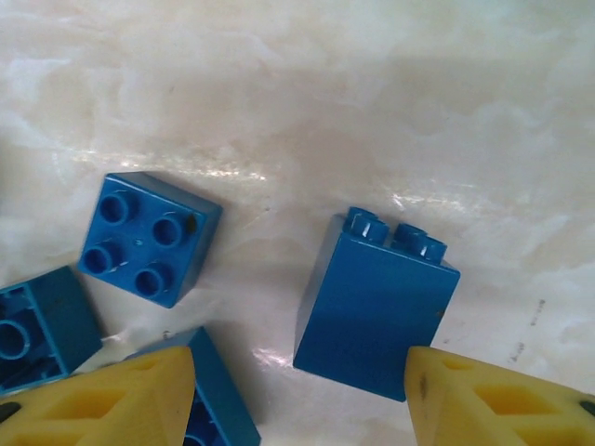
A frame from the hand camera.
the blue brick at (381,288) distance (gripper tips): 1 inch.
